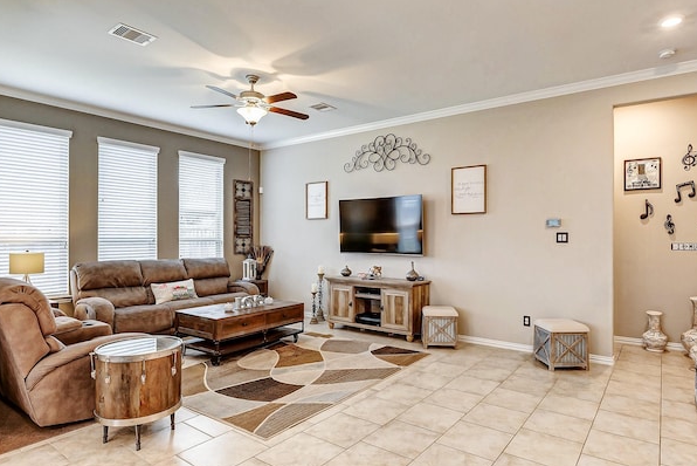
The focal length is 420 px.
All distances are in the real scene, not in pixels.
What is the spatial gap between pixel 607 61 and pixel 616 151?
1.73 metres

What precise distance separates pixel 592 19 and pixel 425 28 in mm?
1237

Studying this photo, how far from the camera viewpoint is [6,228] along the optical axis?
4777 mm

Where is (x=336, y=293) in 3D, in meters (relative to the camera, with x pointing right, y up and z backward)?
(-0.17, -0.87, -6.01)

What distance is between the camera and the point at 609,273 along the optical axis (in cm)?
426

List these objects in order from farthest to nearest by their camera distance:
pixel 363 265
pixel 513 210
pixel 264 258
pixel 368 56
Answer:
pixel 264 258
pixel 363 265
pixel 513 210
pixel 368 56

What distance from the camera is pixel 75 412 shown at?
114 inches

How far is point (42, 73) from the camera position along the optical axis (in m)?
4.31

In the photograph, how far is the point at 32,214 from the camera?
496cm

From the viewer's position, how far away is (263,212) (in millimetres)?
7563

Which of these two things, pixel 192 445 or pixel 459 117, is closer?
pixel 192 445

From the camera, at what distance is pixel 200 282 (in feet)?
20.1

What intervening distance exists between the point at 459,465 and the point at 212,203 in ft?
18.6

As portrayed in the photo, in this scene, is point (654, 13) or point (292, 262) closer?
point (654, 13)

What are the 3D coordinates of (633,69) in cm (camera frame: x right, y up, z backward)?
(277, 158, -399)

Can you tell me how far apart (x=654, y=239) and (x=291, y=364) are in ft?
14.7

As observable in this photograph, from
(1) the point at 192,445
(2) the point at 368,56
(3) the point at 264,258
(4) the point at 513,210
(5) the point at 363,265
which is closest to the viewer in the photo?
(1) the point at 192,445

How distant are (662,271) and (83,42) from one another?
254 inches

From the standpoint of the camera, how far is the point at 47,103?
16.7ft

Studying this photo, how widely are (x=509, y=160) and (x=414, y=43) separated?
6.71 feet

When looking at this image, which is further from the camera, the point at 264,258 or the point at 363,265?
the point at 264,258

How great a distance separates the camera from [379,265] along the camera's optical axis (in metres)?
6.03

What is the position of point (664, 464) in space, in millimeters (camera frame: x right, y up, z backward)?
(1854, -1353, -2388)
